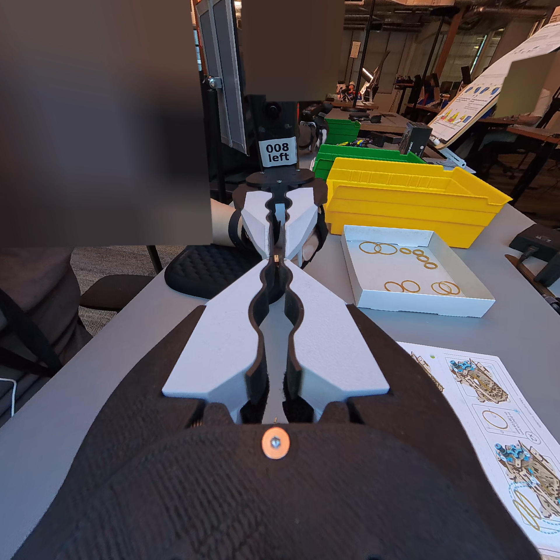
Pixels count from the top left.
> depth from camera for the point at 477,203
393 millimetres
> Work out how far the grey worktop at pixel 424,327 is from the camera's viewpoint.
302 millimetres
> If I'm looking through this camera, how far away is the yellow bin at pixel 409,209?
421 millimetres
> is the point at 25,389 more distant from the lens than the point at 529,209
No
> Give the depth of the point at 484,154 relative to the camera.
3246 millimetres
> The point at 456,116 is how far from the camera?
922 millimetres
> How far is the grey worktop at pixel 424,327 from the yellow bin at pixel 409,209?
226 millimetres
